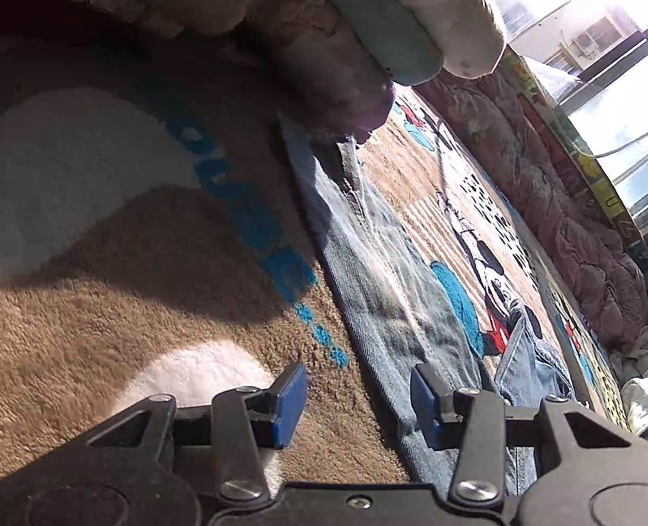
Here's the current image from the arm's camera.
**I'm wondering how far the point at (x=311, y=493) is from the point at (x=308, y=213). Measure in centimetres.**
Approx. 18.6cm

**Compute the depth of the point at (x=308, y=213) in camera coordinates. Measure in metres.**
Approx. 0.231m

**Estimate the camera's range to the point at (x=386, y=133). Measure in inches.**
Approx. 20.7in

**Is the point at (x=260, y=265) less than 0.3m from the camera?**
Yes

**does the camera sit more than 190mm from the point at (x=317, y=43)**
Yes

